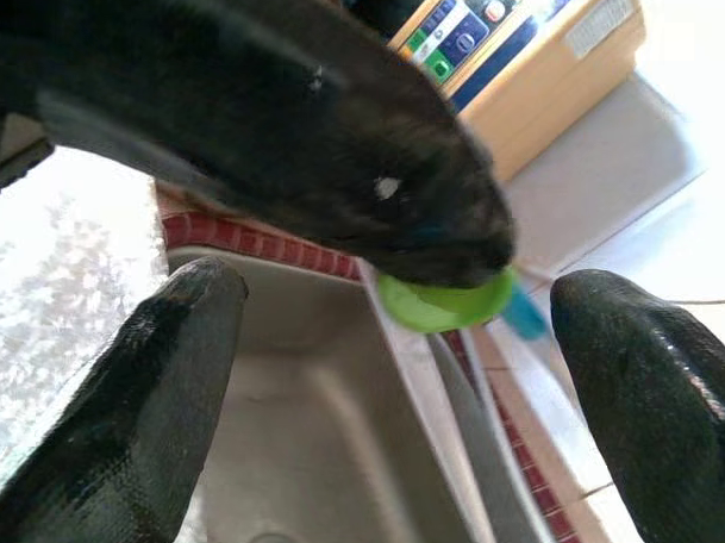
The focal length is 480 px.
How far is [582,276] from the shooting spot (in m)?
0.094

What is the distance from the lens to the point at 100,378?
0.061 metres

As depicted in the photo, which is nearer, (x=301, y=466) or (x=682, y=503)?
(x=682, y=503)

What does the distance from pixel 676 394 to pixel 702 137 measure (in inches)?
19.67

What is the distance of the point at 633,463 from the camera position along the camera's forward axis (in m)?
0.072

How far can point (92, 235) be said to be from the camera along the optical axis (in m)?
0.186

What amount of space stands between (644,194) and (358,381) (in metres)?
0.345

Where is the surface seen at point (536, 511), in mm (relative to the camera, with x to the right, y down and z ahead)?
(142, 196, 388)

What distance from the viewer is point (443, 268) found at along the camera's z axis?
0.096m

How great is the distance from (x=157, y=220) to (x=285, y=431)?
1.003ft

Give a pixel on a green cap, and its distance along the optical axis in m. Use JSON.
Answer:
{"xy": [445, 301], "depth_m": 0.116}

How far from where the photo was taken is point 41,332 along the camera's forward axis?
5.93 inches

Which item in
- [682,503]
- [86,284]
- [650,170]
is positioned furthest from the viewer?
[650,170]

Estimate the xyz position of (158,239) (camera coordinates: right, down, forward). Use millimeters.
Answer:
(-90, -14, 208)

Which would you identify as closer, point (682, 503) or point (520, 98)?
point (682, 503)

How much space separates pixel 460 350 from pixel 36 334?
0.382 metres

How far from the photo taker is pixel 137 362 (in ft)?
0.206

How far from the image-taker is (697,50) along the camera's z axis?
0.467 m
